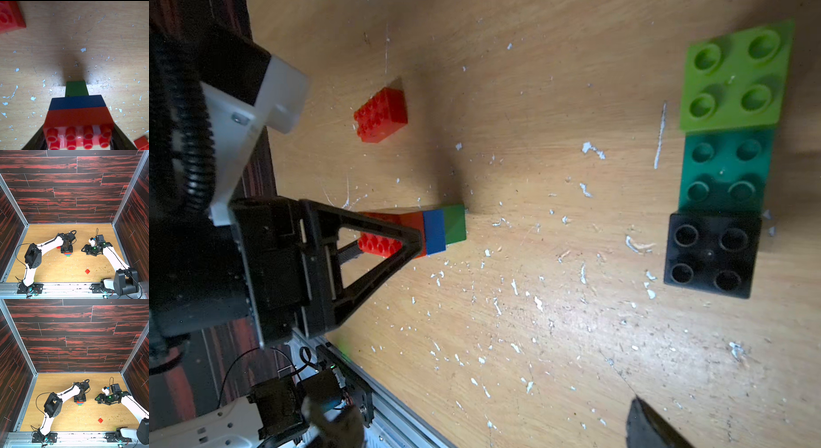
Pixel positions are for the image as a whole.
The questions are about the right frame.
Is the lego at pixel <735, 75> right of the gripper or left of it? right
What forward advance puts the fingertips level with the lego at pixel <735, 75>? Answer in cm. ~6.4 cm
